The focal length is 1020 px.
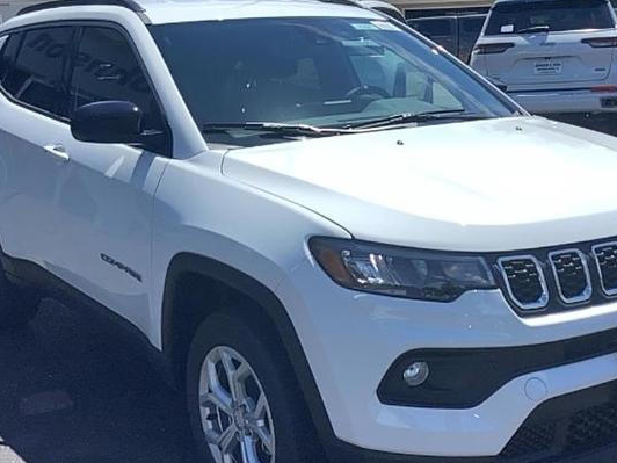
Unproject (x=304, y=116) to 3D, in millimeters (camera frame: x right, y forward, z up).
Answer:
(-16, 4249, 479)

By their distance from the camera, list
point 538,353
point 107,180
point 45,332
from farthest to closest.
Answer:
point 45,332
point 107,180
point 538,353

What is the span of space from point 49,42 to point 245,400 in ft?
8.63

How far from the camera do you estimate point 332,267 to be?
3.07m

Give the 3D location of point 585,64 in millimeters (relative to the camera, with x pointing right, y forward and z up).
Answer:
(3125, 11388, 1887)

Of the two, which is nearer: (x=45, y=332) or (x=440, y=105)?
(x=440, y=105)

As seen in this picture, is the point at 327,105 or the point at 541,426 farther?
the point at 327,105

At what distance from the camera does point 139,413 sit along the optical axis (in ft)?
16.0

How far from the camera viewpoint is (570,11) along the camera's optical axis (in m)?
11.8

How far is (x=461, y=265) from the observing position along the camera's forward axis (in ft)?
9.79

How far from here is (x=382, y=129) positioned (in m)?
4.14

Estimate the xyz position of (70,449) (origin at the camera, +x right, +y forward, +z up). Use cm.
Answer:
(-104, 447, -95)

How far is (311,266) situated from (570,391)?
2.84 ft

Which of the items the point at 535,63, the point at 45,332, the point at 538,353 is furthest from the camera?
the point at 535,63

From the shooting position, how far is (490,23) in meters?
12.1

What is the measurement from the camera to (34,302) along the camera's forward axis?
5.96 metres

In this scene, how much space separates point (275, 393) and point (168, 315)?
0.76m

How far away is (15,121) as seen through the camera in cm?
542

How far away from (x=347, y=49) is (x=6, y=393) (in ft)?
7.97

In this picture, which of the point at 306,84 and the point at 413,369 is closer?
the point at 413,369

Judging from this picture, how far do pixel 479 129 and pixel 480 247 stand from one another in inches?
53.9

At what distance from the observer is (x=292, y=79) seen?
4433 millimetres

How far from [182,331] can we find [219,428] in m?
0.43
